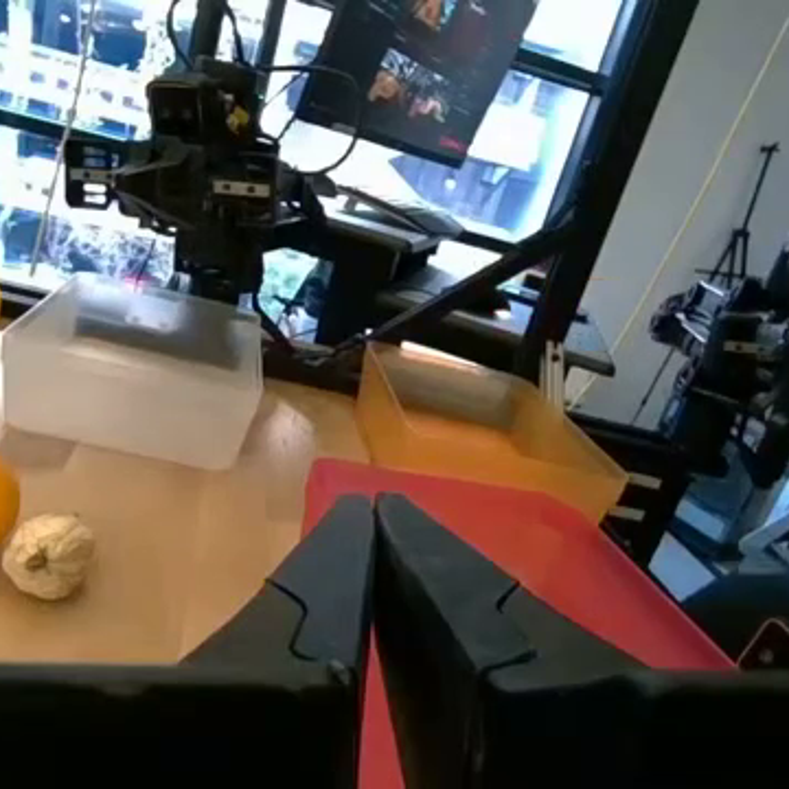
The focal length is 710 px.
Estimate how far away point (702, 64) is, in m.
2.886
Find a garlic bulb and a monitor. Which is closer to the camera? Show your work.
Garlic bulb: at (49, 555), depth ≈ 33.5 cm
Monitor: at (428, 51), depth ≈ 111.7 cm
Comparison: 33.5 < 111.7
Closer: garlic bulb
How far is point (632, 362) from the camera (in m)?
3.276
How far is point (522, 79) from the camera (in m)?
3.275
